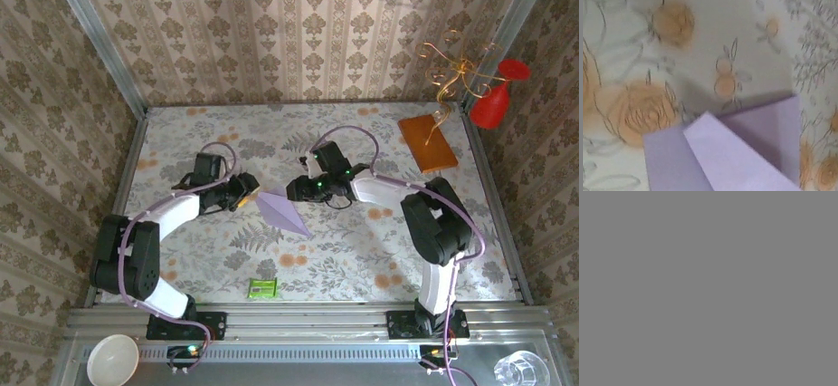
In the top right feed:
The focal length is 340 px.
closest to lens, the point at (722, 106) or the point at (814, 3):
point at (722, 106)
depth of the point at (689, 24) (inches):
5.9
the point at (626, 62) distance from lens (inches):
5.3
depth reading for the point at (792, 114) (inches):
7.8
